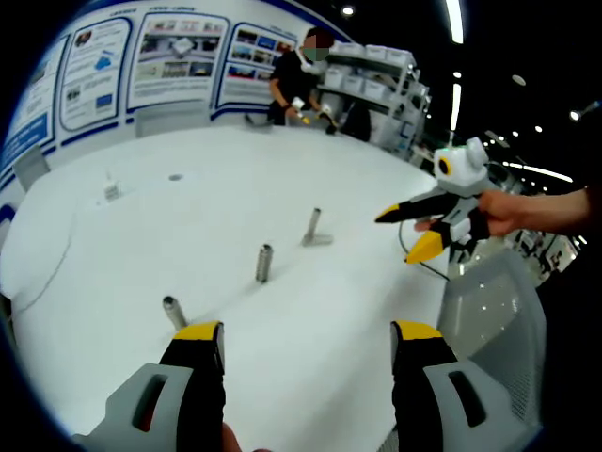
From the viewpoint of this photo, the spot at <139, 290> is 177 millimetres away.
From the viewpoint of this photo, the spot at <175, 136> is 689 millimetres away.
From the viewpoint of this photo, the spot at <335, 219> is 412 millimetres away.
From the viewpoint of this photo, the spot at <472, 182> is 184 millimetres away.
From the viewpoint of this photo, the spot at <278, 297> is 236 millimetres away.
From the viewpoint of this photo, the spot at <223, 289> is 222 millimetres away.
